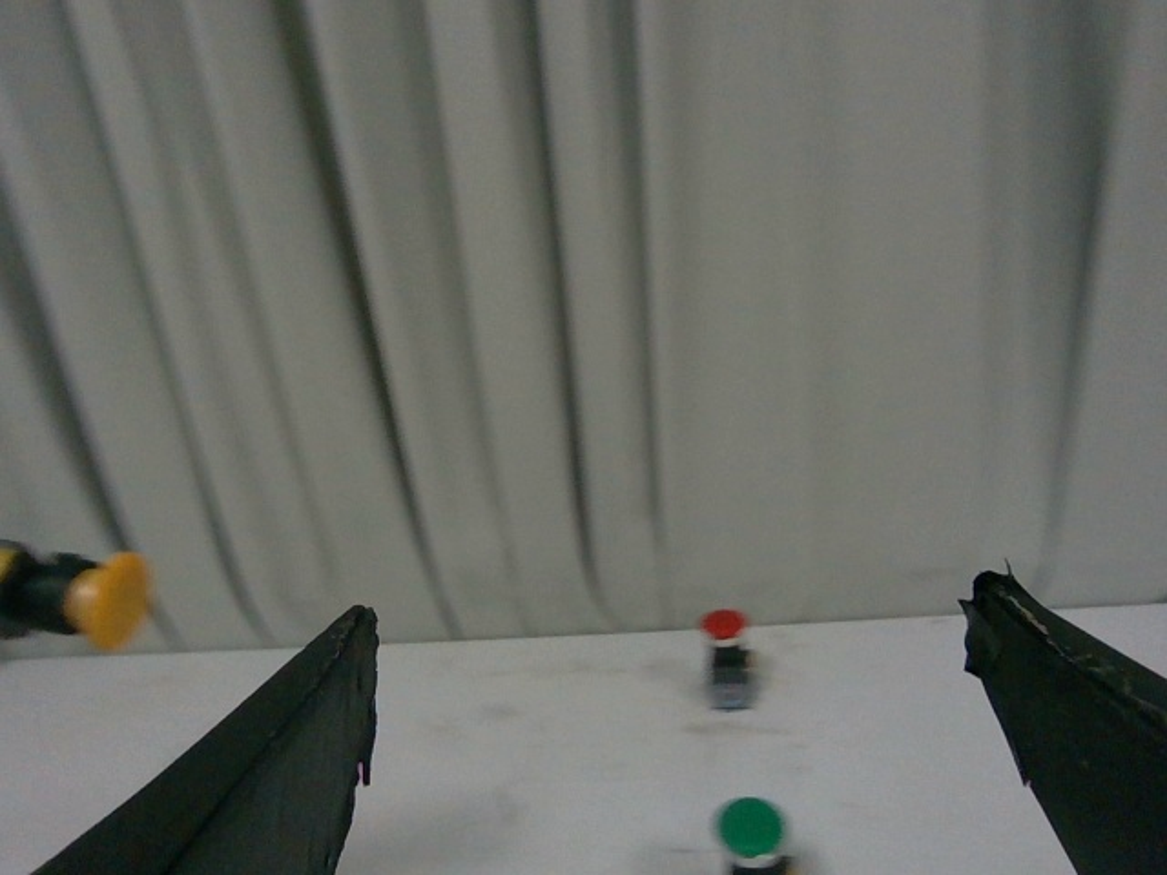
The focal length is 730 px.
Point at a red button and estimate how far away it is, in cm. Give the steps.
Location: (728, 657)
Edge pixels: (725, 608), (734, 710)
Apparent size = sqrt((734 - 725)^2 + (710 - 608)^2) = 102 px
Real size: about 8.3 cm
Depth = focal length * real size / apparent size = 730 * 8.3 / 102 = 59.4 cm
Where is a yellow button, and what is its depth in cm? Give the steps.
Location: (92, 597)
Edge pixels: (86, 572), (141, 621)
Apparent size = sqrt((141 - 86)^2 + (621 - 572)^2) = 74 px
Real size: about 2.9 cm
Depth = focal length * real size / apparent size = 730 * 2.9 / 74 = 28.6 cm
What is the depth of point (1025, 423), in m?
0.586
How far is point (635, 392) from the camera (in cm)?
62.9
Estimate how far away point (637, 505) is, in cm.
66.8
